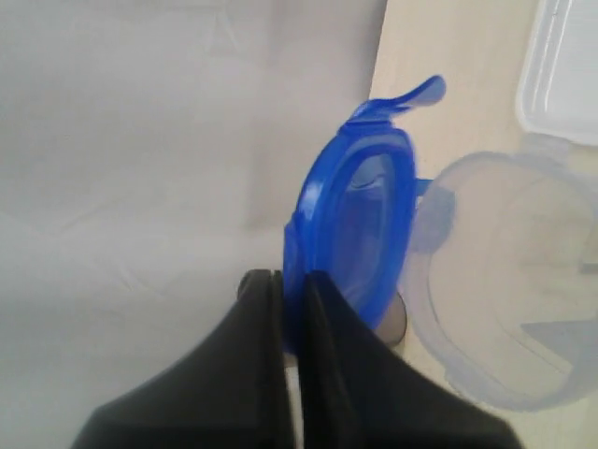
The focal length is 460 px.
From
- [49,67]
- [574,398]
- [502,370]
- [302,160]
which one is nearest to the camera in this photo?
[574,398]

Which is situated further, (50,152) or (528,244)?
(50,152)

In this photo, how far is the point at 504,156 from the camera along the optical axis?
34.5cm

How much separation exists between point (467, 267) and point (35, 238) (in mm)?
378

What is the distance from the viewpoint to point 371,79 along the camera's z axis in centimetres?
52.6

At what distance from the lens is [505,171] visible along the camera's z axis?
0.343 metres

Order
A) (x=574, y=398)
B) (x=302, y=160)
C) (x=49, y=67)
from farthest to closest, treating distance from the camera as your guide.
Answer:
(x=302, y=160)
(x=49, y=67)
(x=574, y=398)

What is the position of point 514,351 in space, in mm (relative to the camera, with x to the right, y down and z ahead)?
(153, 104, 327)

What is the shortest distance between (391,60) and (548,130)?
0.217 m

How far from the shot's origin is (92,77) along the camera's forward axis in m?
0.417

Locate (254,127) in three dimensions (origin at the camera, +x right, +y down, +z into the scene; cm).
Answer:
(-4.5, -8.0, 48.4)

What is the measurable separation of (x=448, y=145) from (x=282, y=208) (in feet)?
0.641

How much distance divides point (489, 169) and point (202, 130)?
0.270 m

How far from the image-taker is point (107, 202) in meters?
0.440

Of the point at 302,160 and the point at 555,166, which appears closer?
the point at 555,166

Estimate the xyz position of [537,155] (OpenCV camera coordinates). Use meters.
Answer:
(0.165, -0.033, 0.319)

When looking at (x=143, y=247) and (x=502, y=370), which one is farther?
(x=143, y=247)

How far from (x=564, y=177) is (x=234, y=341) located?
288 millimetres

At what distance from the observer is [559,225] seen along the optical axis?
301 millimetres

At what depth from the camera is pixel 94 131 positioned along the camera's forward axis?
1.395 ft

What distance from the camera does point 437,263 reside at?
0.402 meters

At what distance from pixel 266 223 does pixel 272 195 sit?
0.032 m

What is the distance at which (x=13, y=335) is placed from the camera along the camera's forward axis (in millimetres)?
428
